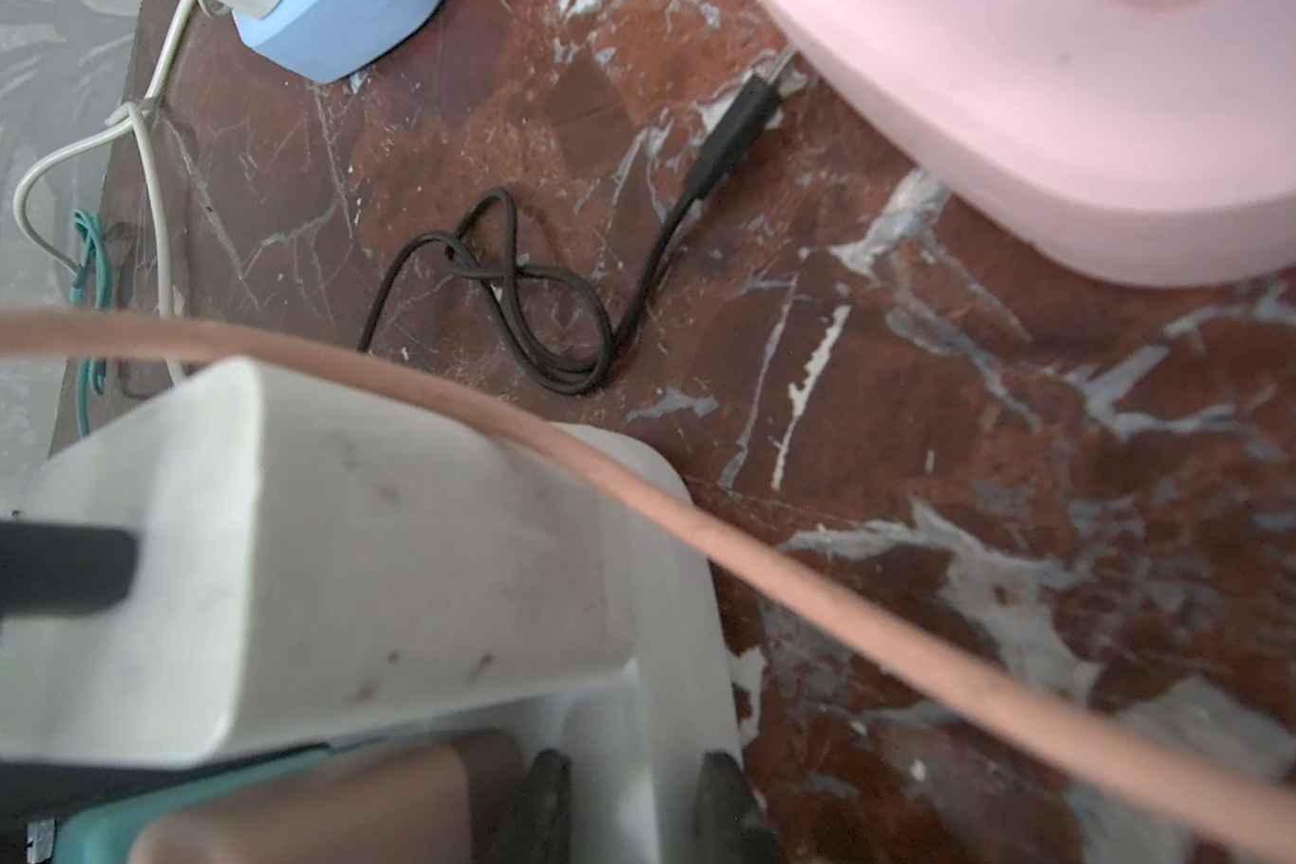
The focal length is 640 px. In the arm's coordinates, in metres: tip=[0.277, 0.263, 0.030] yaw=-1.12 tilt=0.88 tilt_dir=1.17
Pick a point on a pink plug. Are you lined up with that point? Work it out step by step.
Pink plug: pixel (294, 857)
Spot straight below the gripper: (621, 779)
Offset right in the picture ≈ -0.017 m
Offset up in the picture ≈ -0.001 m
Picture right, in the arm's axes = (cos(yaw), sin(yaw)) = (cos(-1.12), sin(-1.12)) = (0.436, -0.900)
Picture up, in the arm's axes = (-sin(yaw), cos(yaw)) = (0.900, 0.436)
Move = offset right × picture right + offset up × picture up = -0.017 × (0.436, -0.900) + (-0.001) × (0.900, 0.436) = (-0.008, 0.015) m
New position = tip + move = (0.277, 0.263) + (-0.008, 0.015) = (0.269, 0.278) m
Length of the move = √((-0.008)² + 0.015²) = 0.017 m
Lined up (within 0.02 m)? 0.017 < 0.02, so yes
